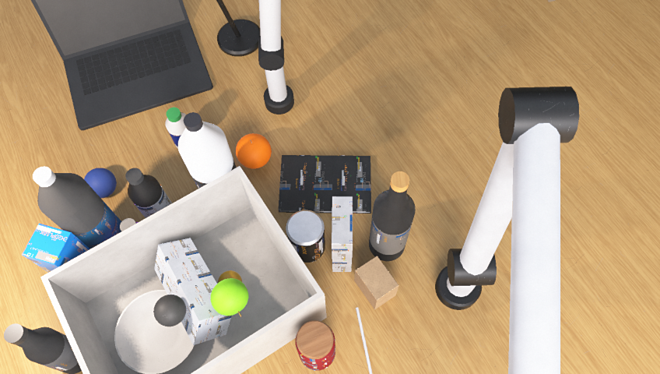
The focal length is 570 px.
Any idea how far the point at (108, 41) is from the bottle seen at (75, 206)? Round it.
60 cm.

What is the distance between the camera and the laptop seen at (124, 55)? Round it.
142 cm.

Depth to the ball seen at (101, 181), please. Round it.
121 cm.

Could you estimate how far the bowl seen at (149, 337) is from the camera? Round it.
112 cm.

How much distance separates the camera from the bottle seen at (75, 206)? Round it.
99 cm.

If you measured straight from the point at (119, 19) to the laptop seen at (124, 55) with a ruler, what would you get? Round it.
9 cm.

